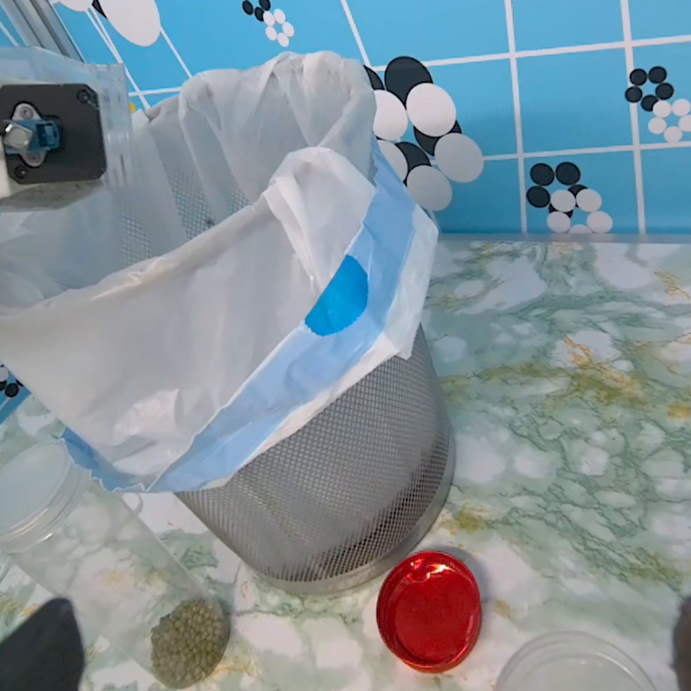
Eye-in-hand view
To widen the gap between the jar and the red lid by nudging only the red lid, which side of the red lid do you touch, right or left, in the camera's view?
left
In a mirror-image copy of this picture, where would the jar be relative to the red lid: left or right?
right
